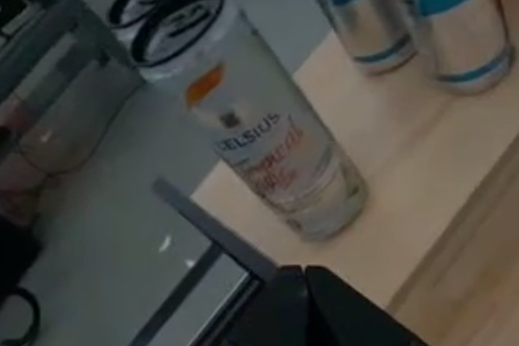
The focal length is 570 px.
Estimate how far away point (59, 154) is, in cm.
284.8
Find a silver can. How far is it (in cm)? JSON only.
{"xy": [202, 52], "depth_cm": 24.7}
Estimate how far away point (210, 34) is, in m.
0.246
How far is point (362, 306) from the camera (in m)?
0.086
